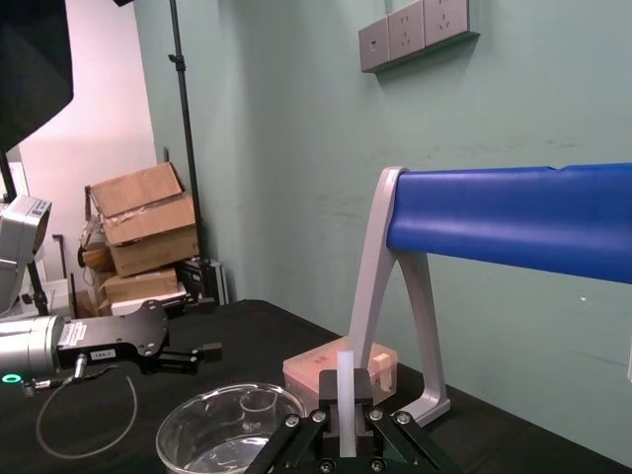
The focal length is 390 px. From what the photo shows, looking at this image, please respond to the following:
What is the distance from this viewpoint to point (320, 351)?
49.5 cm

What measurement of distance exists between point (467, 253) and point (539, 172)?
0.073 metres

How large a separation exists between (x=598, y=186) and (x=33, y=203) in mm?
401

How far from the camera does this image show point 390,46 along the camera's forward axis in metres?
0.764

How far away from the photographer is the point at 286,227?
1288 millimetres

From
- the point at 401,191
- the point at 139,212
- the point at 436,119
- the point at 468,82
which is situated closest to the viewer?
the point at 401,191

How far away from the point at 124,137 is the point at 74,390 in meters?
2.178

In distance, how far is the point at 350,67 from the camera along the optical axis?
3.007ft

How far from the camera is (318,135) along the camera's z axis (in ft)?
3.491

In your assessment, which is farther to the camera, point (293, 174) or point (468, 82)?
point (293, 174)

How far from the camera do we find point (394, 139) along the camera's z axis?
847mm

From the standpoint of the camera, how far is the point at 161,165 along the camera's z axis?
176.7cm

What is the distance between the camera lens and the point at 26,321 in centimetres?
36.6

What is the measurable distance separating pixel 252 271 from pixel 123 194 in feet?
2.236

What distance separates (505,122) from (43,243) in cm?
248.0

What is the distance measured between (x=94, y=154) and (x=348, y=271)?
1.962 metres

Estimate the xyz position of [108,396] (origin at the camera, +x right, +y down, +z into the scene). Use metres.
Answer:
(-0.282, 0.204, 0.514)

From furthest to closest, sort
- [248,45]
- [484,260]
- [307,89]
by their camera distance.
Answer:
1. [248,45]
2. [307,89]
3. [484,260]

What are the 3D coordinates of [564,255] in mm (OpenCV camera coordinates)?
(150, 7, 236)

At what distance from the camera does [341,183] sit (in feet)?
3.344

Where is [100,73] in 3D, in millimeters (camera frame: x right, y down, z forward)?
(-1274, -985, 2235)

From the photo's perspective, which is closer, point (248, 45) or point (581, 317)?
point (581, 317)

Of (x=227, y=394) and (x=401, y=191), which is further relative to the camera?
(x=401, y=191)
